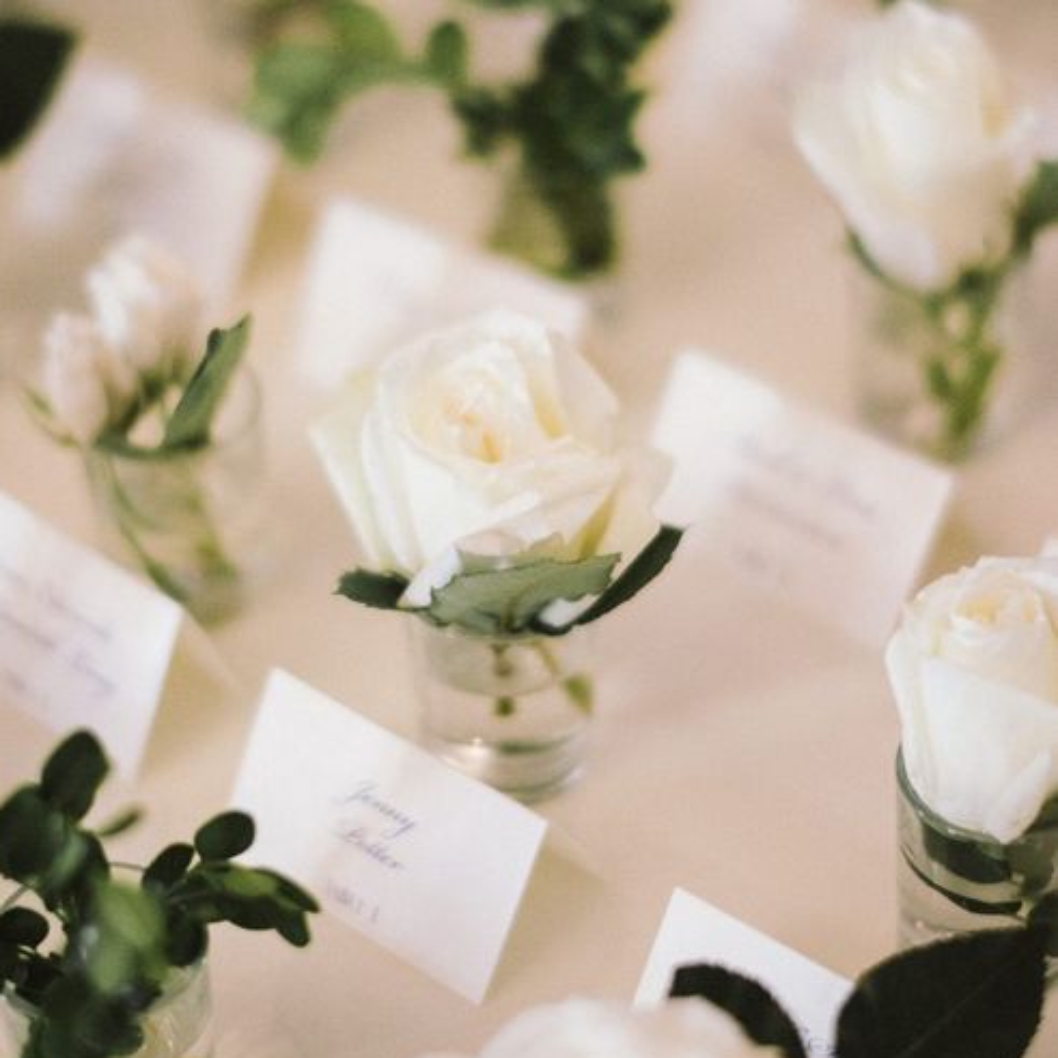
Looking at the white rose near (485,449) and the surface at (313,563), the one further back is the surface at (313,563).
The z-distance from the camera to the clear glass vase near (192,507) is 875 mm.
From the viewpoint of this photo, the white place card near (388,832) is 786 mm away.
